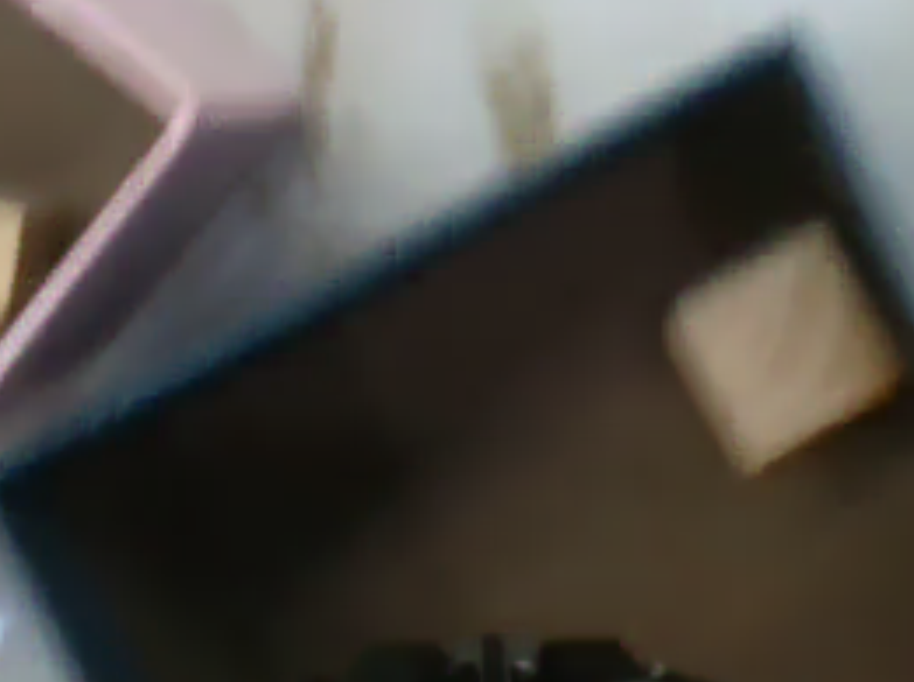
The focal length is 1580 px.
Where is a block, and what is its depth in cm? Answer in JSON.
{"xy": [782, 351], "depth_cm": 28.1}
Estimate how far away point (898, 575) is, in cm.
31.0
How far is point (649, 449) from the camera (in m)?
0.31
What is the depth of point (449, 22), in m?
0.30
